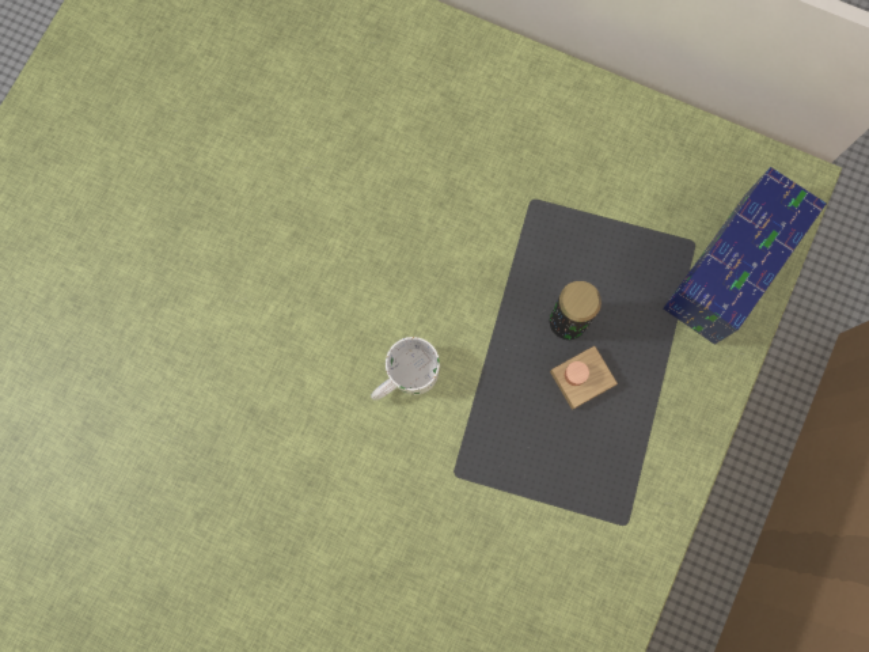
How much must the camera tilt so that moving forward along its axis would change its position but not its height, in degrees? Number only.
78
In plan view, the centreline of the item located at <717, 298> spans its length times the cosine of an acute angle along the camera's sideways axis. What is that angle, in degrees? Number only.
53
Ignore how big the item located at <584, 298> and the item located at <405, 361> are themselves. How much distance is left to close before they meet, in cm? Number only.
16.5
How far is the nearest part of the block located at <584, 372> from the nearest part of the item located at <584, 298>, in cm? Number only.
2.3
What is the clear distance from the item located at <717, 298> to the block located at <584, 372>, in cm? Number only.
11.6
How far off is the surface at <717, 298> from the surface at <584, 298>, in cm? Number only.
17.6
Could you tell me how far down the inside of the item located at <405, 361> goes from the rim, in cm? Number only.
6.7
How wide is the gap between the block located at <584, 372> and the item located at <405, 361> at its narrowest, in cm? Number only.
15.4
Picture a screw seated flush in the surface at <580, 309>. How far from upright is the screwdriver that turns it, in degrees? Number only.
0
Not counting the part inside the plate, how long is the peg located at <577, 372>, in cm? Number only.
2.5
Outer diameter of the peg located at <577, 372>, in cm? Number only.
3.0
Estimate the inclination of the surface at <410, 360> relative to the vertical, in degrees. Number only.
90
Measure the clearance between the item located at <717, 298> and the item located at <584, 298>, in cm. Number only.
10.9
